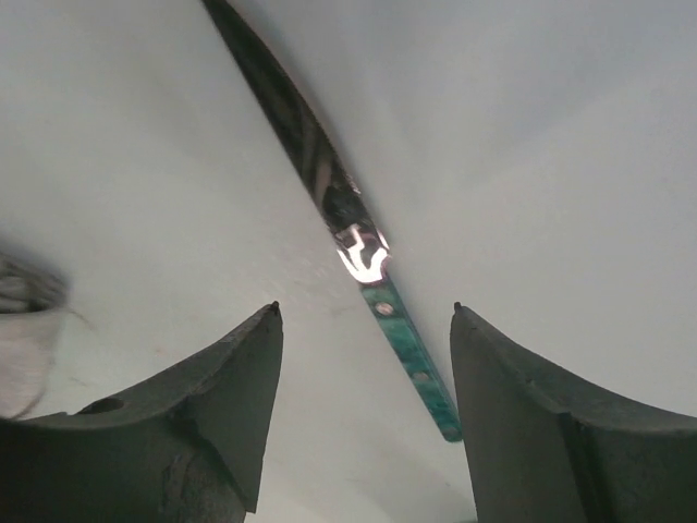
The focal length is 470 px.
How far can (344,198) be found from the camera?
0.552 feet

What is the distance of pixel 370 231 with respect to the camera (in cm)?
17.6

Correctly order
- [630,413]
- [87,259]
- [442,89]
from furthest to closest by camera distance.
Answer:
[87,259] > [442,89] > [630,413]

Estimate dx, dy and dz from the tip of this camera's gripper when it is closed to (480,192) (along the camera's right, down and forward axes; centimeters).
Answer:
(4.1, -4.1, 1.5)

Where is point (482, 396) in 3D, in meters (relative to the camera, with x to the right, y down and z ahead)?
(0.031, 0.030, 0.105)

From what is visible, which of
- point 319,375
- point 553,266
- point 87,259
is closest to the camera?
point 553,266

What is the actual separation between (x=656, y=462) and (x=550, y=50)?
12.4 centimetres

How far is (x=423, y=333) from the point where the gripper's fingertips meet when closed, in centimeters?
6.8

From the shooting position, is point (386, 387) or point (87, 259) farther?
point (386, 387)

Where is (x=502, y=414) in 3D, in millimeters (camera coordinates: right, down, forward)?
(30, 30, 90)

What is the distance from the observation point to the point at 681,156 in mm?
149

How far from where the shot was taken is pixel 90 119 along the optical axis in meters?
0.162

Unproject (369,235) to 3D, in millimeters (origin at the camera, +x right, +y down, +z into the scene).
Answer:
(8, -10, 177)

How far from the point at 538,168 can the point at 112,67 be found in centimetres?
14.2

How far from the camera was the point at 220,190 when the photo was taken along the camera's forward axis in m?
0.174

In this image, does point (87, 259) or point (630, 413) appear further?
point (87, 259)

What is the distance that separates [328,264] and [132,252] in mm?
81

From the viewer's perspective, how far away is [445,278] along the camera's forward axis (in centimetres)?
18.9

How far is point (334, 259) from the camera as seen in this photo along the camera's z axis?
0.189 m

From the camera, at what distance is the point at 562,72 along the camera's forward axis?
5.41 inches

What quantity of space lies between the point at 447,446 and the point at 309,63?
21.5cm

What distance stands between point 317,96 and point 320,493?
26.0 cm

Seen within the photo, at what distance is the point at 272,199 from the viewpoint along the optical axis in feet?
0.572

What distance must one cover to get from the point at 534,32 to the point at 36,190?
0.599 ft

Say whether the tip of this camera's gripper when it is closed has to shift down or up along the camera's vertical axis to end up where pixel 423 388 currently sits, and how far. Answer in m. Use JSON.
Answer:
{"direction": "down", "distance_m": 0.044}

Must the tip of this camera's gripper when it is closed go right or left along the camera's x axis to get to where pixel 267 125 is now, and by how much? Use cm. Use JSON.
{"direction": "left", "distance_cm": 3.2}

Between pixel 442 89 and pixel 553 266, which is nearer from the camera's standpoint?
pixel 442 89
